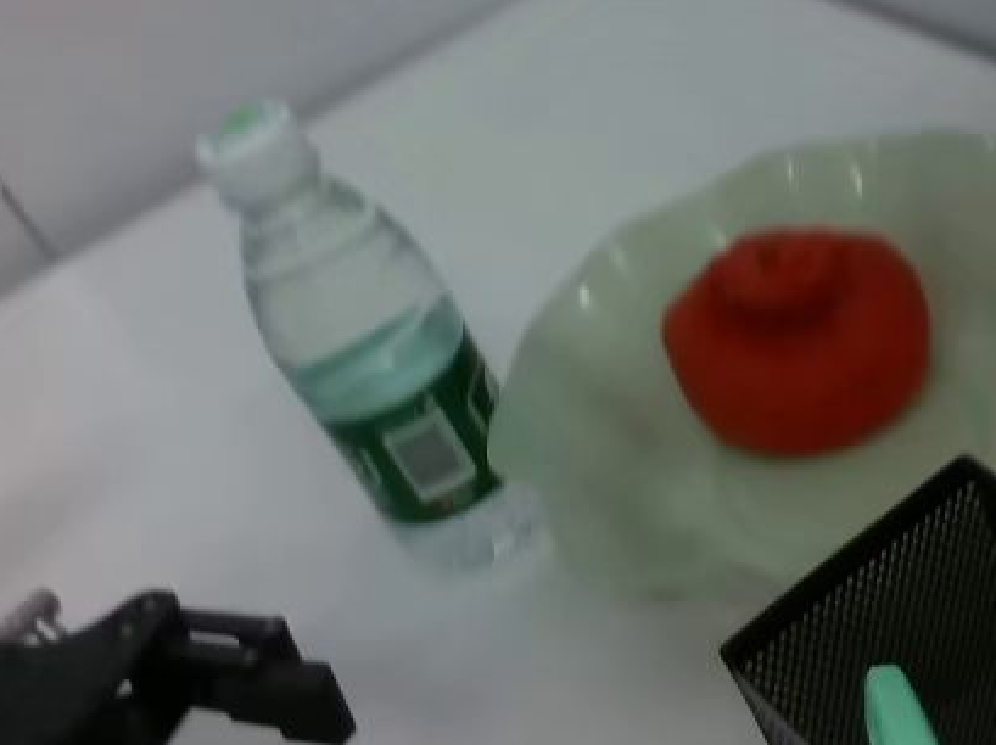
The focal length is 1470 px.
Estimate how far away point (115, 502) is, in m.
0.632
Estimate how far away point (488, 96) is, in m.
0.814
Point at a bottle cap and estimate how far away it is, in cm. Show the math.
Pixel: (259, 154)
Endpoints: (213, 182), (298, 130)
Apparent span = √((298 - 213)² + (182 - 130)²) = 100 px
Actual span ≈ 2.9 cm
Depth = focal length × actual span / apparent span = 1470 × 2.9 / 100 = 42.6 cm
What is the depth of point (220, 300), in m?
0.739
